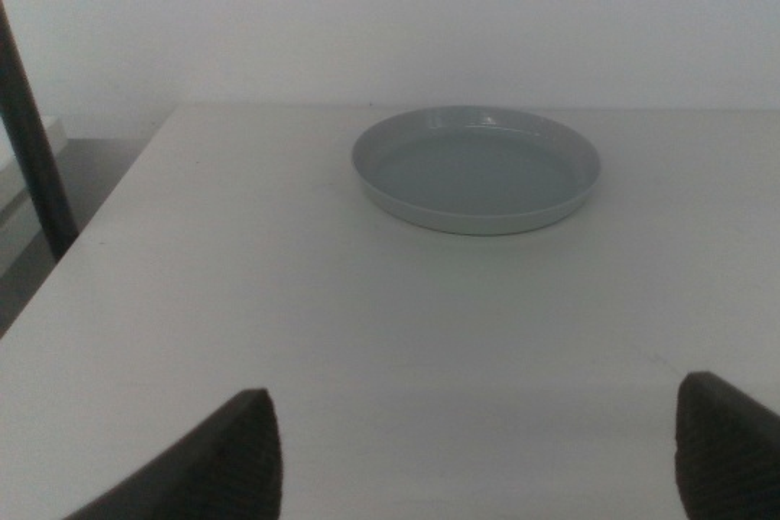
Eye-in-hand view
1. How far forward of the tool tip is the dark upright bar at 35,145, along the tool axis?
around 28.5 centimeters
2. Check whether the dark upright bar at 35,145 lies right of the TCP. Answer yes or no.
no
